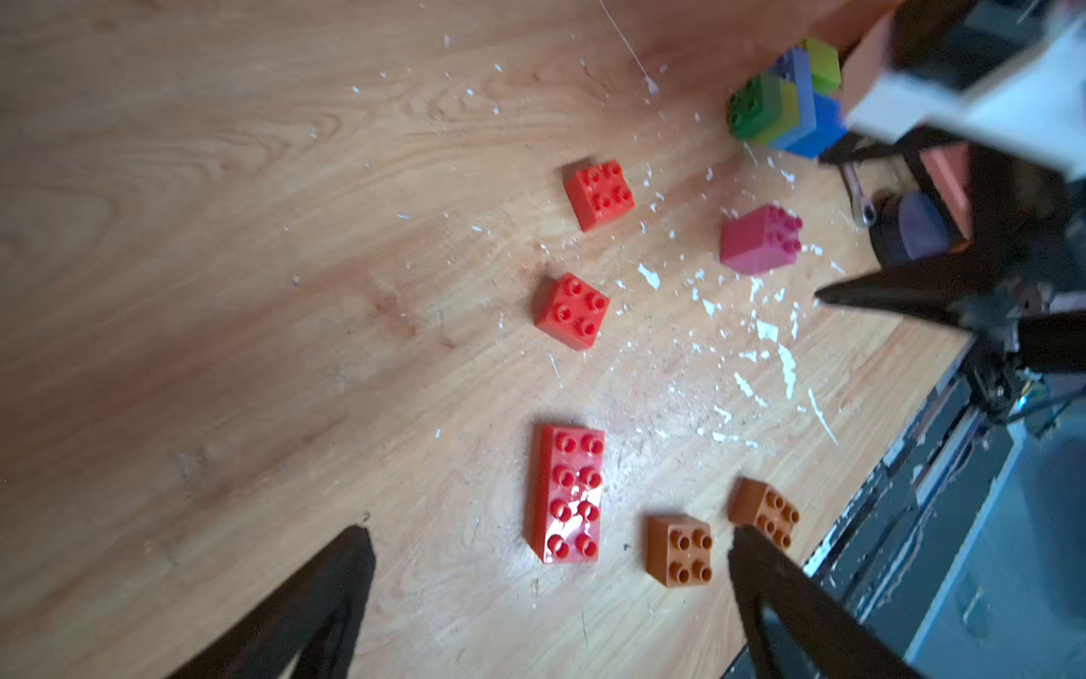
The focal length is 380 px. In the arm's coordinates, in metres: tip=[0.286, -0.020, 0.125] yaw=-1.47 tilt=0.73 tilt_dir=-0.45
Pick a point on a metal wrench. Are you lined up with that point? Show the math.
Metal wrench: pixel (865, 213)
Spot straight below the gripper: (456, 463)
Error right in the picture ≈ 0.388 m
Error up in the picture ≈ 0.192 m
Picture right, in the arm's axes = (cos(yaw), sin(yaw)) = (cos(-1.47), sin(-1.47)) = (0.101, -0.995)
Picture up, in the arm's axes = (-sin(yaw), cos(yaw)) = (0.995, 0.101)
Move = error right × picture right + error up × picture up = 0.388 × (0.101, -0.995) + 0.192 × (0.995, 0.101) = (0.230, -0.367) m
New position = tip + move = (0.286, -0.020) + (0.230, -0.367) = (0.516, -0.387) m
Length of the move = √(0.230² + (-0.367)²) = 0.433 m
Lined up (within 0.02 m)? 0.433 ≥ 0.02, so no
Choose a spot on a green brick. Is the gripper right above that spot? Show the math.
Green brick: pixel (763, 107)
Spot straight below the gripper: (456, 463)
Error right in the picture ≈ 0.209 m
Error up in the picture ≈ 0.225 m
Picture right, in the arm's axes = (cos(yaw), sin(yaw)) = (cos(-1.47), sin(-1.47)) = (0.101, -0.995)
Picture up, in the arm's axes = (-sin(yaw), cos(yaw)) = (0.995, 0.101)
Move = error right × picture right + error up × picture up = 0.209 × (0.101, -0.995) + 0.225 × (0.995, 0.101) = (0.245, -0.185) m
New position = tip + move = (0.286, -0.020) + (0.245, -0.185) = (0.531, -0.205) m
Length of the move = √(0.245² + (-0.185)²) = 0.307 m
Lined up (within 0.02 m)? 0.307 ≥ 0.02, so no
